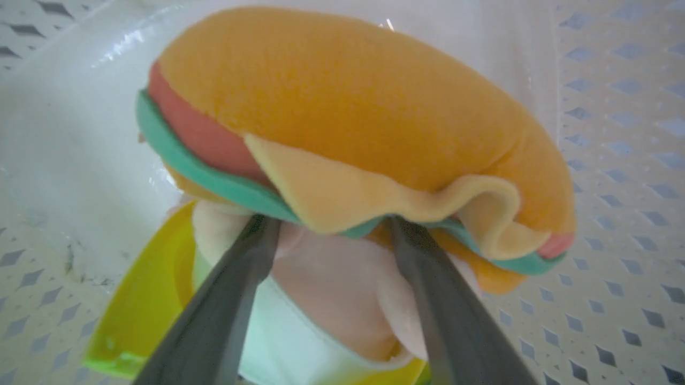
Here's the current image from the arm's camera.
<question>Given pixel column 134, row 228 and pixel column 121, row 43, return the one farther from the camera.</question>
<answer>Pixel column 134, row 228.</answer>
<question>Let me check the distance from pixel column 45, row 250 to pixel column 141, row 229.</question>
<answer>Around 1.7 inches.</answer>
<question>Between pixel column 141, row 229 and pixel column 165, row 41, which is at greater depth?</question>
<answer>Pixel column 141, row 229.</answer>
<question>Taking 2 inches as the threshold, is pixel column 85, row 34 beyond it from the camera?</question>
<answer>Yes.</answer>
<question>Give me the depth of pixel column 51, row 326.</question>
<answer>Around 4.9 inches.</answer>
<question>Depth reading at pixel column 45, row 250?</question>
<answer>Around 5.1 inches.</answer>
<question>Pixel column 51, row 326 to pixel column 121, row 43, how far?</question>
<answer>Around 5.7 inches.</answer>
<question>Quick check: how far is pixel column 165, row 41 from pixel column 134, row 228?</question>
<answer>Around 4.2 inches.</answer>
